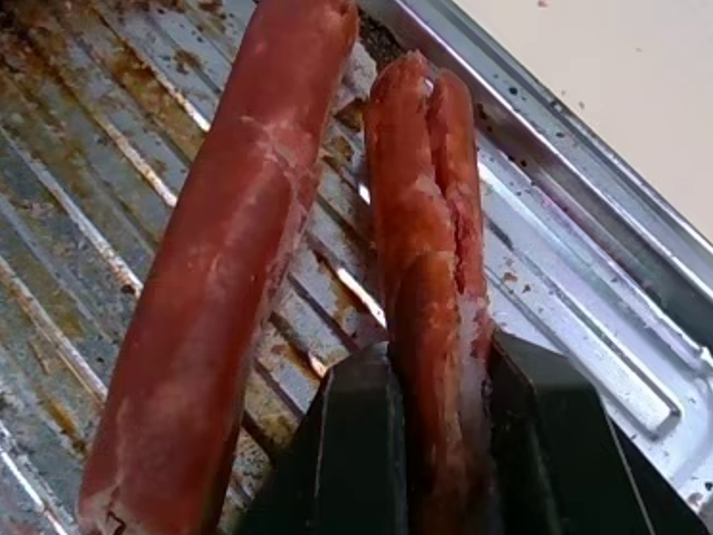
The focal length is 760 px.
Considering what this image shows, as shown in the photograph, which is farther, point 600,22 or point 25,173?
point 600,22

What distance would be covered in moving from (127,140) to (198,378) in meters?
0.05

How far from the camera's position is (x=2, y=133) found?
0.12 meters

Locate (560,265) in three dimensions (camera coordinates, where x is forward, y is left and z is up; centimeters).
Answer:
(12.4, -3.4, 0.0)

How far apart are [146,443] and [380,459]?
0.03 meters

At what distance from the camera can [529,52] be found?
0.15 meters

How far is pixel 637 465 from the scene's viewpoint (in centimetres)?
6.8

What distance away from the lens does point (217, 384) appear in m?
0.09

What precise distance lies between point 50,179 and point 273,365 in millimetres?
46

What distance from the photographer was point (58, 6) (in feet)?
0.45

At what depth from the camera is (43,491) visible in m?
0.10

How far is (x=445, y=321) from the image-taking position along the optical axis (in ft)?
0.30

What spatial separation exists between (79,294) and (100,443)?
0.096 ft

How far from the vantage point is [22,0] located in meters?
0.14

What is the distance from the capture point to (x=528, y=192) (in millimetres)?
131

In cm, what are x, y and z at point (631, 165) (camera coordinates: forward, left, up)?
(14.0, -5.2, 1.9)

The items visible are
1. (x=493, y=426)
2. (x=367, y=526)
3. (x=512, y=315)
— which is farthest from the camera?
(x=512, y=315)

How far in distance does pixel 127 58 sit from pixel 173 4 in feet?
0.05

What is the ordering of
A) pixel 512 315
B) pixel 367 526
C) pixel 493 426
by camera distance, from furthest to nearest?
pixel 512 315
pixel 493 426
pixel 367 526

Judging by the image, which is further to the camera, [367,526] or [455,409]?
[455,409]

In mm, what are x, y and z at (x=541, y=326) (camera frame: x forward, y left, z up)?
(118, -30, -10)

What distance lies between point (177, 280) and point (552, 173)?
0.07 meters

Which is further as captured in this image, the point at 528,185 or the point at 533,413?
the point at 528,185
